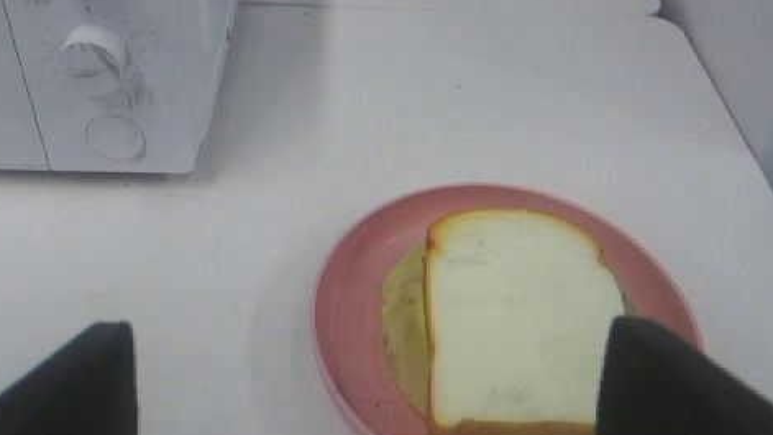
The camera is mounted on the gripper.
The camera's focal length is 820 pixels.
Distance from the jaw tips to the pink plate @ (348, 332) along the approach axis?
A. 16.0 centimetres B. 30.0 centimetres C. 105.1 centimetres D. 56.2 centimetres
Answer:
B
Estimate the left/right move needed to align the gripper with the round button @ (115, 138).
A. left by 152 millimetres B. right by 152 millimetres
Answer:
A
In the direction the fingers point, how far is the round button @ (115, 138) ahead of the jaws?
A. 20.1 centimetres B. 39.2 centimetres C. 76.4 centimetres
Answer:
B
